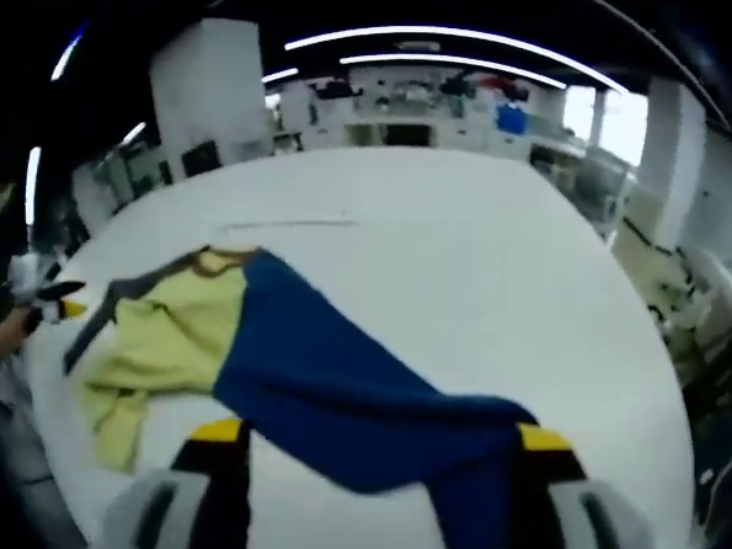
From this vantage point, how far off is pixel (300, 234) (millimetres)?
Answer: Maybe 377 mm.
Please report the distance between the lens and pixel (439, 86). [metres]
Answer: Close to 4.375 m.
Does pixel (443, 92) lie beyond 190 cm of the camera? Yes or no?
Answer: Yes.
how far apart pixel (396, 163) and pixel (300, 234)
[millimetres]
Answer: Around 424 mm, point to point.
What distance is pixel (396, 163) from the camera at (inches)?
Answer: Roughly 26.3 in from the viewpoint.
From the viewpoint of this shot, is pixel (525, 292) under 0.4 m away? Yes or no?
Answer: Yes.
